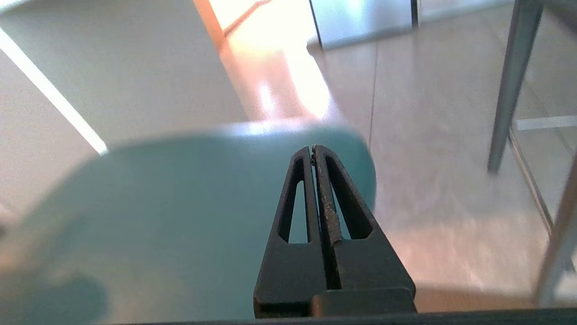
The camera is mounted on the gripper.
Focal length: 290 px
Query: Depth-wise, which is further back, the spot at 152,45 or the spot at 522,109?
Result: spot at 522,109
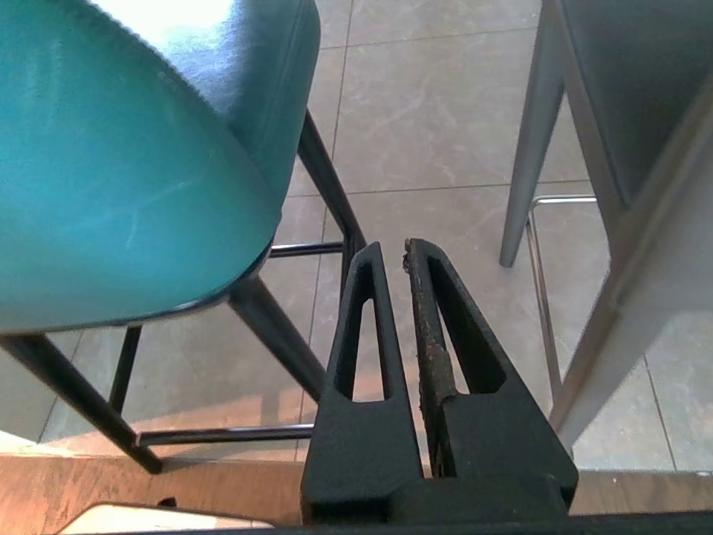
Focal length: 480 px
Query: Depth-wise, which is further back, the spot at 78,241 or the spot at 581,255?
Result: spot at 581,255
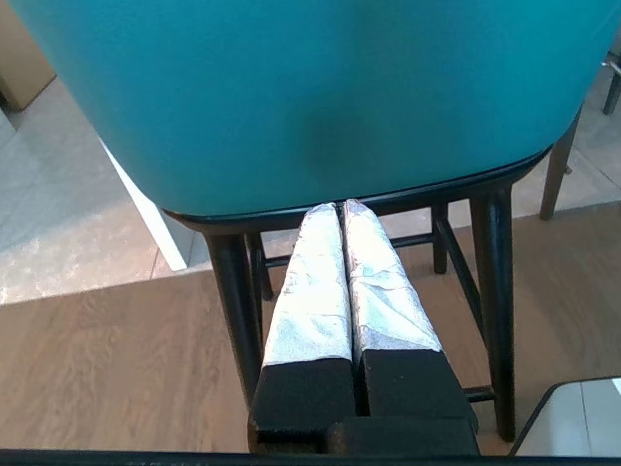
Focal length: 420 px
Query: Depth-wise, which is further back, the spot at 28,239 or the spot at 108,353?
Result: spot at 28,239
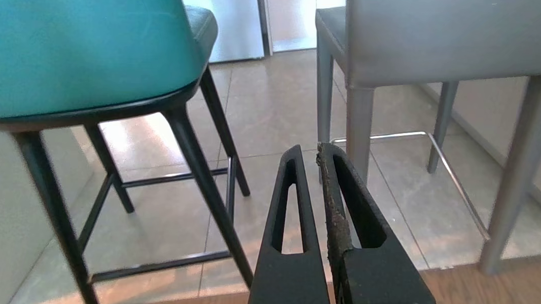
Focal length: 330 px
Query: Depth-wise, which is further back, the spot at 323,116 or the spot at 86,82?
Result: spot at 323,116
